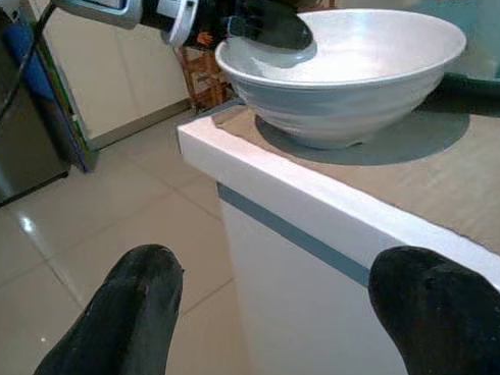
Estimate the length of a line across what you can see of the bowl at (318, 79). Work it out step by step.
Physical size ≈ 12.5 cm
Endpoints: (234, 86), (446, 69)
Apparent size = sqrt((446 - 234)^2 + (86 - 69)^2) = 213 px
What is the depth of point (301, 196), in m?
0.267
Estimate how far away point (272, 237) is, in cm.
35.4
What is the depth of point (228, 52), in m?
0.304
